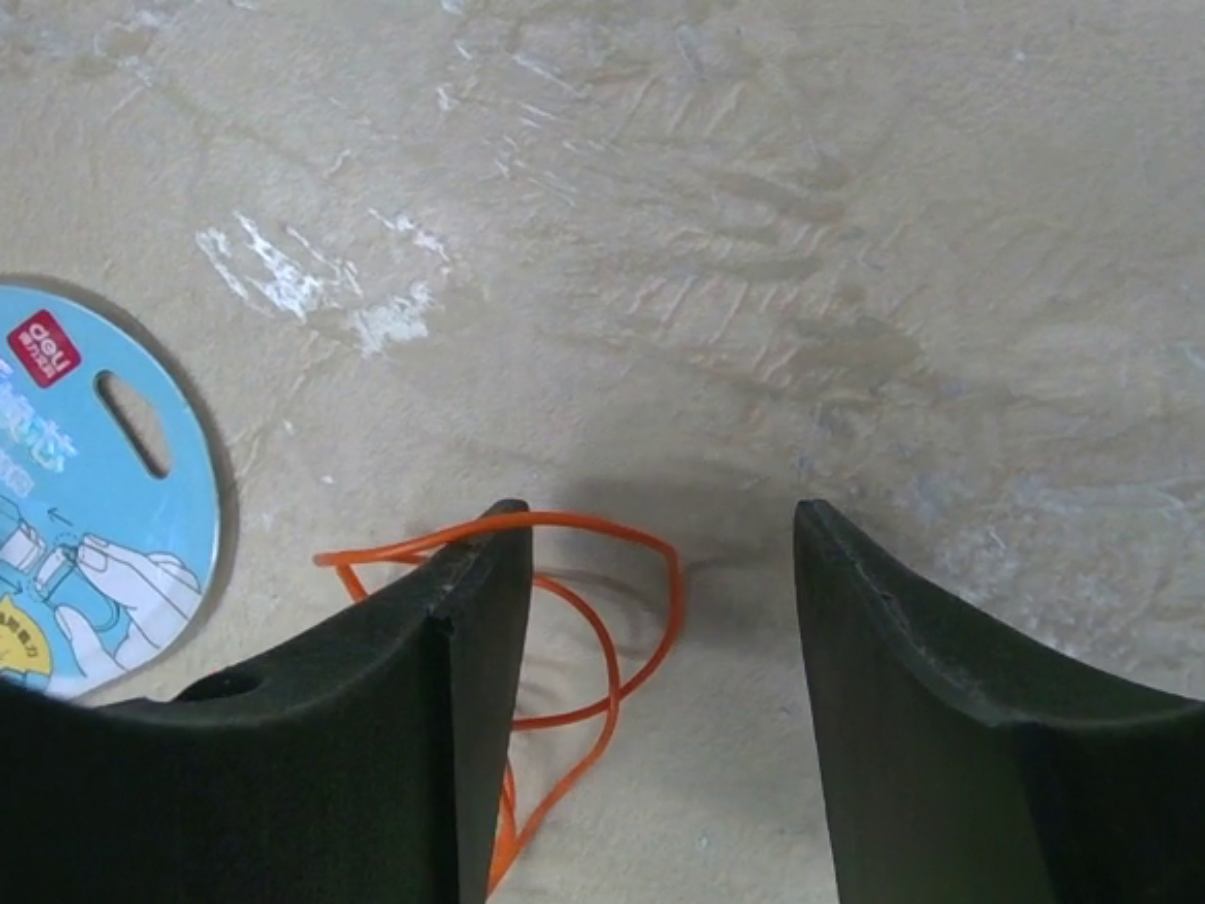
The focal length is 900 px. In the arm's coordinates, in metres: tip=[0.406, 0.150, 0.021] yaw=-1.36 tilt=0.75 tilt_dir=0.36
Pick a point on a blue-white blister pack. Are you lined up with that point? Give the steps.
Blue-white blister pack: at (1, 550)
Spot straight below the gripper: (669, 503)
Error right in the picture: about -0.135 m
Error up in the picture: about -0.014 m
Picture right, in the arm's axes = (cos(yaw), sin(yaw)) = (cos(-1.36), sin(-1.36)) = (0.209, -0.978)
Picture up, in the arm's axes = (-sin(yaw), cos(yaw)) = (0.978, 0.209)
Move = error right * picture right + error up * picture up = -0.135 * (0.209, -0.978) + (-0.014) * (0.978, 0.209) = (-0.042, 0.129) m
New position = tip + move = (0.406, 0.150) + (-0.042, 0.129) = (0.364, 0.279) m
Length of the move = sqrt((-0.042)^2 + 0.129^2) = 0.136 m
Lined up (within 0.02 m)? 0.136 >= 0.02, so no
